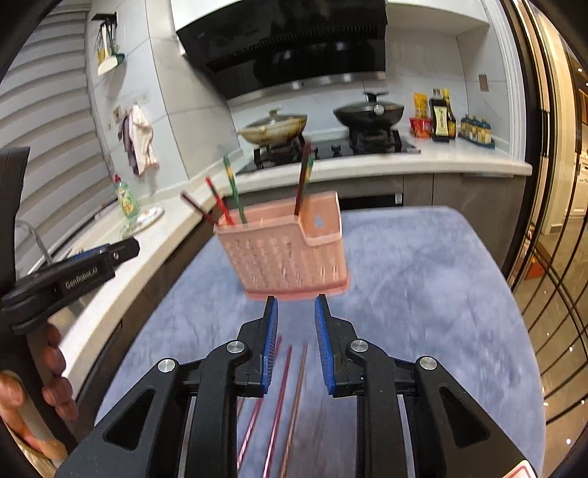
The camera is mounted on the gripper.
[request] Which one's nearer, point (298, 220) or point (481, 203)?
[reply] When point (298, 220) and point (481, 203) are compared by distance to the camera, the closer is point (298, 220).
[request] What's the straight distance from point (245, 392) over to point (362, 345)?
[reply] The distance from point (245, 392) to point (362, 345) is 5 centimeters.
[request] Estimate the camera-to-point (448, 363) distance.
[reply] The camera sees point (448, 363) at a depth of 21 centimeters.
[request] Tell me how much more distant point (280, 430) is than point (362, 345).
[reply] From the camera, point (280, 430) is more distant than point (362, 345) by 12 centimeters.
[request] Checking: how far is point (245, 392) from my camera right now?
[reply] The camera sees point (245, 392) at a depth of 6 centimeters.
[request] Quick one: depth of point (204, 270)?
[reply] The camera is separated from point (204, 270) by 51 centimeters.
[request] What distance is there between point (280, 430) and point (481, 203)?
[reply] Straight-line distance, point (280, 430) to point (481, 203): 98 centimeters.
